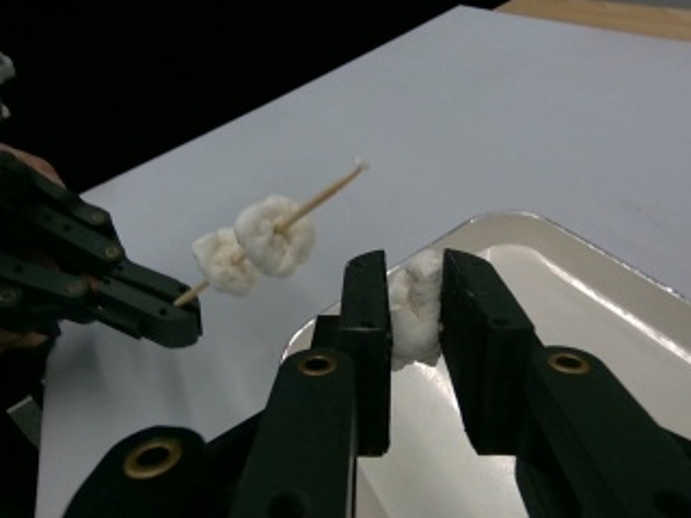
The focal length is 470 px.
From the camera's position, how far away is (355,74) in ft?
1.692

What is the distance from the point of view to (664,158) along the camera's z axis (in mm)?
261

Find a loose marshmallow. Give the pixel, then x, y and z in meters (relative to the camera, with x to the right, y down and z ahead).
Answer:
[415,303], at (0.015, 0.009, 0.097)

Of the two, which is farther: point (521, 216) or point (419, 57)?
point (419, 57)

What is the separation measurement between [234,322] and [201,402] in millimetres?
51

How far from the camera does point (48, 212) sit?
0.219m

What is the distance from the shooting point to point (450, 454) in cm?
17.9

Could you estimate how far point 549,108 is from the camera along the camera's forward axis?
340 mm

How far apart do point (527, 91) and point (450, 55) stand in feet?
0.445

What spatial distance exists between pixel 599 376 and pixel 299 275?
0.238 meters

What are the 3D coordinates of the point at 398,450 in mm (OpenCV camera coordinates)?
(22, 77, 188)

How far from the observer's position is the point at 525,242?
241mm

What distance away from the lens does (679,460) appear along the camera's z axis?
47 mm

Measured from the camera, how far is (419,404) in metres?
0.199

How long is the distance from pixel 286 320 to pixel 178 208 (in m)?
0.196

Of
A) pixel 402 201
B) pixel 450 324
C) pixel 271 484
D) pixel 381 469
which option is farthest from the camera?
pixel 402 201

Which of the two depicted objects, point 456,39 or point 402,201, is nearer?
point 402,201

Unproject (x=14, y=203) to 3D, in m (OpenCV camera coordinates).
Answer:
(-0.145, -0.024, 0.214)
